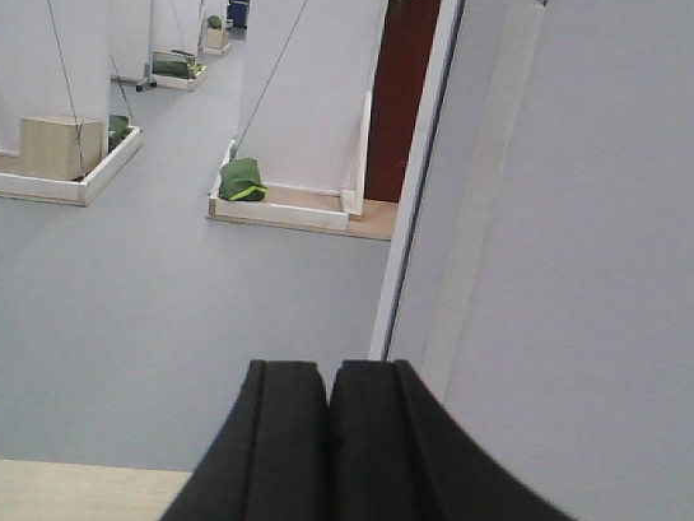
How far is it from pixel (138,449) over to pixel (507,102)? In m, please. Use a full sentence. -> From pixel (138,449) to pixel (507,102) it is 1.22 m.
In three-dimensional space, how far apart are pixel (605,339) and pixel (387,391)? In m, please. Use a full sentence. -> The straight-line distance between pixel (605,339) and pixel (387,391) is 0.49 m.
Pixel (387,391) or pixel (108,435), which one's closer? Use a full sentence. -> Comparing pixel (108,435) with pixel (387,391), the nearer to the camera is pixel (387,391).
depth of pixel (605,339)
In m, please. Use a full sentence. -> From the viewpoint of this photo, pixel (605,339) is 0.54 m away.
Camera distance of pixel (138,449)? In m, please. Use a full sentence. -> From where the picture was taken, pixel (138,449) is about 1.42 m away.
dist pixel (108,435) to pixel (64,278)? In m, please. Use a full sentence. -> The segment joining pixel (108,435) and pixel (64,278) has a length of 0.82 m.
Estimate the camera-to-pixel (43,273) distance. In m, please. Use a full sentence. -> In this image, the depth of pixel (43,273) is roughly 2.09 m.
